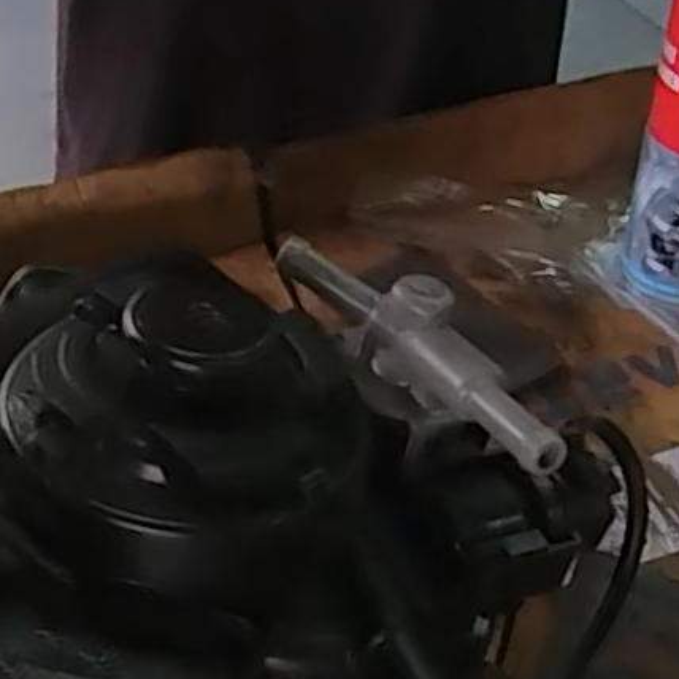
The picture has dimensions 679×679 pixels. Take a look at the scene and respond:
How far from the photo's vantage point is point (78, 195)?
505mm

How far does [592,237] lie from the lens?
0.557 meters

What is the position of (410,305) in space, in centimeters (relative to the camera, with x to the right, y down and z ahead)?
(1.5, -0.7, 20.7)

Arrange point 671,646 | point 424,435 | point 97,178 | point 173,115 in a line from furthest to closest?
point 173,115
point 97,178
point 671,646
point 424,435

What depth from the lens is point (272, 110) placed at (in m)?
0.585

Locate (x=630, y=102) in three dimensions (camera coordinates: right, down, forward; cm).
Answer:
(17.2, -14.0, 57.0)

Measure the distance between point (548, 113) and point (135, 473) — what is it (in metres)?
0.457

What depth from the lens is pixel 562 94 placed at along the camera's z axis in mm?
556

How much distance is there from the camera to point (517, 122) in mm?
564

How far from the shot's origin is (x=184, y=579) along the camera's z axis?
0.162 metres

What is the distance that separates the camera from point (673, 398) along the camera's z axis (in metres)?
0.461

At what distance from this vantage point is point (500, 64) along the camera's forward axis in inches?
20.60

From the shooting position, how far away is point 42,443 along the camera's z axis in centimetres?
16.2

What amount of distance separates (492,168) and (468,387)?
1.356ft

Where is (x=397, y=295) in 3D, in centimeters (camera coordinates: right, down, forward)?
(1.3, -0.9, 20.9)

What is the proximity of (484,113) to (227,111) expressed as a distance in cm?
15.7

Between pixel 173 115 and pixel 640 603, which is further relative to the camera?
pixel 173 115

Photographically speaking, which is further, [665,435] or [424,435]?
[665,435]

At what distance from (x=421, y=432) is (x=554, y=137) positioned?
41.1 cm

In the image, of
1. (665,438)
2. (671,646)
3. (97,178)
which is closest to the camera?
(671,646)

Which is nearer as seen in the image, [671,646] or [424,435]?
[424,435]

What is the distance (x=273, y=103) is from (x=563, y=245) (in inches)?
7.52

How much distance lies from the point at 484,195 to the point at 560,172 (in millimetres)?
55
